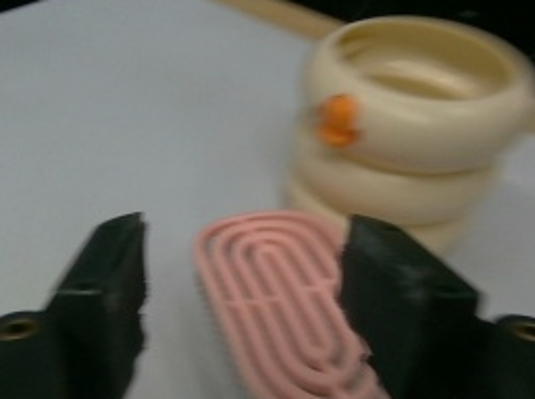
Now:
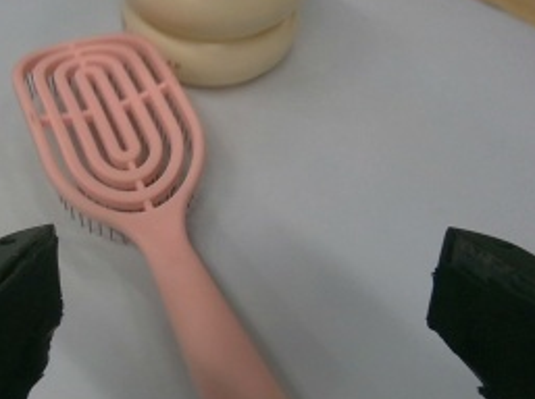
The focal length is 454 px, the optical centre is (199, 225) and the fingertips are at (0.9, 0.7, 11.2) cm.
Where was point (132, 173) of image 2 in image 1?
[327, 375]
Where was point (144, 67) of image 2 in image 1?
[327, 251]
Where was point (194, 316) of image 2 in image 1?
out of view
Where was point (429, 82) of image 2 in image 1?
out of view
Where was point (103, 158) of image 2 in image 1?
[295, 355]
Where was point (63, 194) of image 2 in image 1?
[258, 398]
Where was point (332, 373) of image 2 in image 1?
out of view
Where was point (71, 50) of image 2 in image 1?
[245, 225]
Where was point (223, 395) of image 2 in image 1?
out of view
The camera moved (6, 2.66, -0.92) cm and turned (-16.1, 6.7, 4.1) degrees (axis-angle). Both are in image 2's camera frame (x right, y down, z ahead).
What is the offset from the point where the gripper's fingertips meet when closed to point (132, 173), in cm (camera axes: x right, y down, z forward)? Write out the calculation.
In image 1: (327, 375)
Lens distortion: small
With the camera's turn undone = (327, 375) rotated by (16.1, -6.7, -4.1) degrees = (272, 233)
Disparity in x = 272 - 132 = 140 px
Pixels from centre = 272 - 199 = 73 px
Depth = (focal length * move right - pixels from centre * move ahead) / disparity = (454 * 6 - 73 * (-0.92)) / 140 = (2724 - (-67.16)) / 140 = 2791.16 / 140 = 19.9 cm
Right of the camera = (x - centre x) * depth / focal length = (132 - 199) * 19.9 / 454 = -2.9 cm
Down from the camera = (y - centre y) * depth / focal length = (173 - 225) * 19.9 / 454 = -2.3 cm
Offset = (right, down, depth) - fingertips = (-2.9, -2.3, 19.9) - (0.9, 0.7, 11.2) = (-3.8, -3.0, 8.7) cm
Between the fingers? no
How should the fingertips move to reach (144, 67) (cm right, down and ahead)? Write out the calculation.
In image 1: (327, 251)
Lens distortion: small
With the camera's turn undone = (327, 251) rotated by (16.1, -6.7, -4.1) degrees = (270, 115)
Disparity in x = 270 - 144 = 126 px
Pixels from centre = 270 - 199 = 71 px
Depth = (focal length * move right - pixels from centre * move ahead) / disparity = (454 * 6 - 71 * (-0.92)) / 126 = (2724 - (-65.32)) / 126 = 2789.32 / 126 = 22.1 cm
Right of the camera = (x - centre x) * depth / focal length = (144 - 199) * 22.1 / 454 = -2.7 cm
Down from the camera = (y - centre y) * depth / focal length = (67 - 225) * 22.1 / 454 = -7.7 cm
Offset = (right, down, depth) - fingertips = (-2.7, -7.7, 22.1) - (0.9, 0.7, 11.2) = (-3.6, -8.4, 10.9) cm
Between the fingers? no
